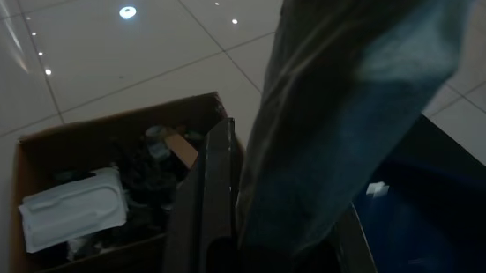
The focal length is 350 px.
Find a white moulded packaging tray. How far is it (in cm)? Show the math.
Location: (74, 206)
Edges: (63, 184), (80, 236)
Span in pixels = sqrt((80 - 63)^2 + (236 - 184)^2) = 55 px
True span ≈ 11.0 cm
Distance = focal length * true span / span in pixels = 350 * 11.0 / 55 = 70.0 cm
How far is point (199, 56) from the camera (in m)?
1.15
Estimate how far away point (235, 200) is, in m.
0.07
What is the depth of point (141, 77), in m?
1.09
